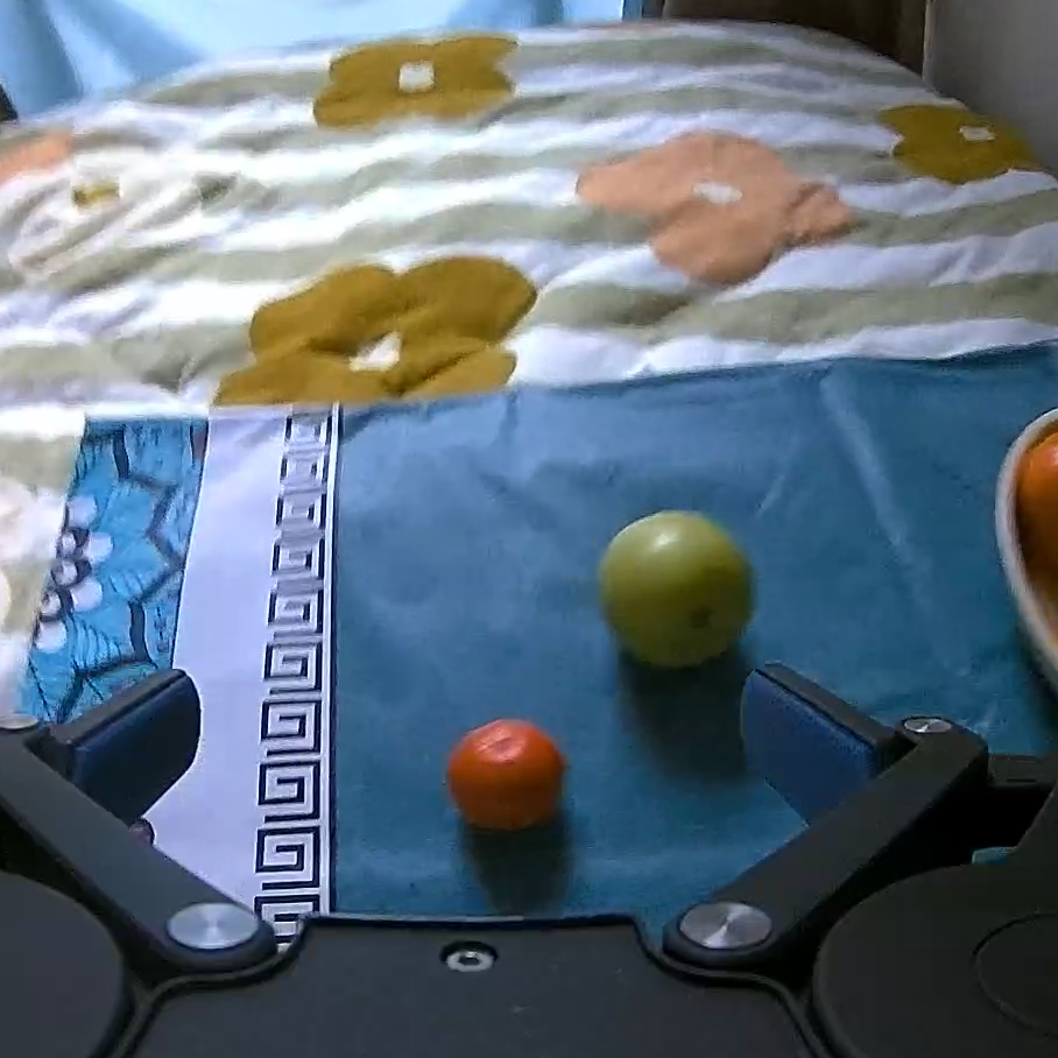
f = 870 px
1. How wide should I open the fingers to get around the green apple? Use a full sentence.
The green apple is roughly 0.052 m across.
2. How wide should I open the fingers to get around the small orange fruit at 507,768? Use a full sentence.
The small orange fruit at 507,768 is roughly 0.036 m across.
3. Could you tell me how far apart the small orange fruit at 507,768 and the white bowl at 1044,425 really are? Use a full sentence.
The estimated distance from the white bowl at 1044,425 to the small orange fruit at 507,768 is 0.275 m.
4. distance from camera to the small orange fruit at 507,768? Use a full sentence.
Seen from the camera, the small orange fruit at 507,768 lies at a depth of 0.255 m.
